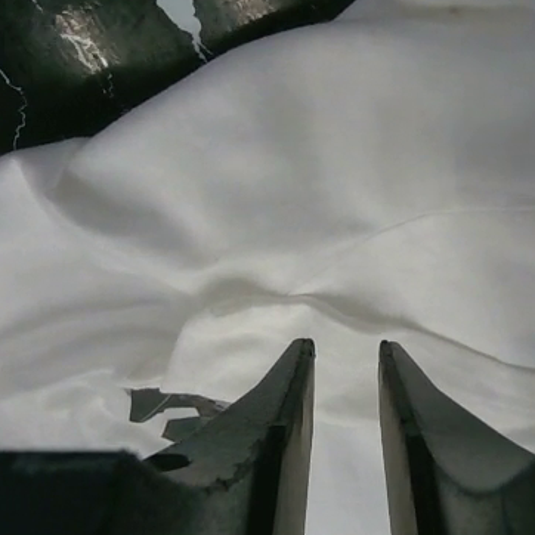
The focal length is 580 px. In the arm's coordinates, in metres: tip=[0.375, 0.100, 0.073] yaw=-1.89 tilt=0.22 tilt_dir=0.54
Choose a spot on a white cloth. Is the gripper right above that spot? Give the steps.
White cloth: at (445, 170)
Going straight down, the gripper lands at: (373, 231)
Offset right in the image ≈ 0.021 m
Offset up in the image ≈ 0.027 m
Image right, in the arm's axes = (cos(yaw), sin(yaw)) = (cos(-1.89), sin(-1.89)) = (-0.314, -0.949)
Image up, in the arm's axes = (-sin(yaw), cos(yaw)) = (0.949, -0.314)
Move = offset right * image right + offset up * image up = 0.021 * (-0.314, -0.949) + 0.027 * (0.949, -0.314) = (0.019, -0.028) m
Goal = tip + move = (0.375, 0.100) + (0.019, -0.028) = (0.394, 0.072) m
Length of the move = sqrt(0.019^2 + (-0.028)^2) = 0.034 m
Lined up (within 0.02 m)? 0.034 >= 0.02, so no
